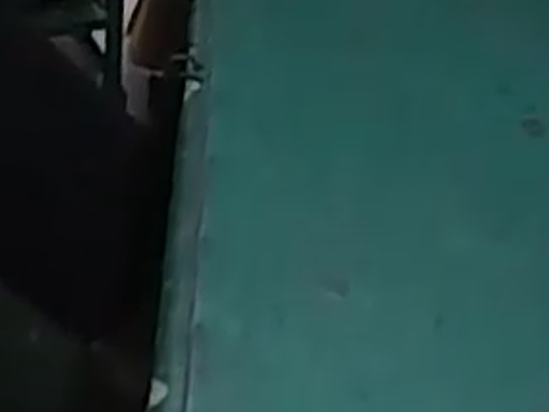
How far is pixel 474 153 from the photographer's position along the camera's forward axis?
702 mm

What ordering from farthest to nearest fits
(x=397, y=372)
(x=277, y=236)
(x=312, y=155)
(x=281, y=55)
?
(x=281, y=55)
(x=312, y=155)
(x=277, y=236)
(x=397, y=372)

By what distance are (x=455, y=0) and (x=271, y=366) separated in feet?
1.19

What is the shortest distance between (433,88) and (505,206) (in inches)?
4.71

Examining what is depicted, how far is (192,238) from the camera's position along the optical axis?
0.61 meters

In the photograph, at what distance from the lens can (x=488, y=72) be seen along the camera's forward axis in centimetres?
77.1

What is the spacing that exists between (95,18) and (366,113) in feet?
3.22

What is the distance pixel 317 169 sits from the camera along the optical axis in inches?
26.75

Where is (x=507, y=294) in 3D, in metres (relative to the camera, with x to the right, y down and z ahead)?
(0.114, 0.043, 0.602)

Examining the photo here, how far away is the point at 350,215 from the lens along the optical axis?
2.116 feet

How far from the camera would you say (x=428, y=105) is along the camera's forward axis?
74.7 cm

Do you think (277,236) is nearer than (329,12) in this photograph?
Yes

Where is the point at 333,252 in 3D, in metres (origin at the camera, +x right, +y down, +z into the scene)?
(0.029, 0.023, 0.613)

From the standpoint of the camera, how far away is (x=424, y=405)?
54.1cm

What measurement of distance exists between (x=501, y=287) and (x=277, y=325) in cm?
11.8

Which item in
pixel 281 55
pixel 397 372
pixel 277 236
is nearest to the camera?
pixel 397 372

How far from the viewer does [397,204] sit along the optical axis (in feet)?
2.17

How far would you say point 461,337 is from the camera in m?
0.58

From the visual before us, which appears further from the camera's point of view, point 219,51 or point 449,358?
point 219,51

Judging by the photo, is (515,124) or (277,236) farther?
(515,124)

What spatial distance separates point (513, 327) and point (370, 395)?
0.283 feet

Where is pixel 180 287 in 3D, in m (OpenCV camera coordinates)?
(-0.044, 0.038, 0.576)

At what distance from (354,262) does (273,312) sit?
0.195 feet
